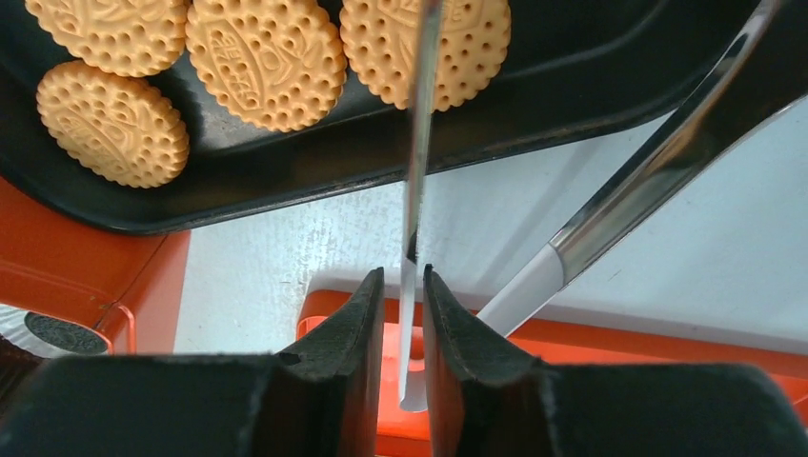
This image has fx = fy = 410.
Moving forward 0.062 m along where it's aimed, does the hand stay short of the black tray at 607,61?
no
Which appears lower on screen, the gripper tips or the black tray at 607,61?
the gripper tips
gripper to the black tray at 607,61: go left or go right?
right
